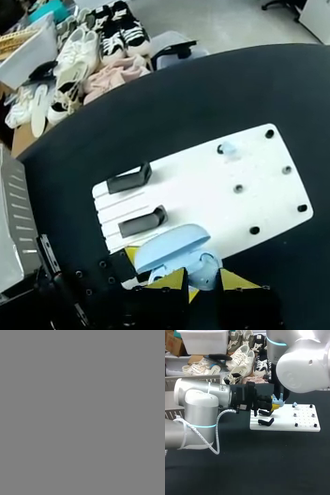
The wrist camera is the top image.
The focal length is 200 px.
Looking through the camera, point (x=303, y=287) is about 20 cm away.
Between point (x=242, y=29) and point (x=204, y=89), the one more in the foreground is point (x=204, y=89).
The camera sees point (x=39, y=176) at a depth of 33 cm.
Relative to the camera, point (x=308, y=67) sits at a depth of 31 cm.
The camera sees point (x=96, y=81) at a depth of 63 cm.
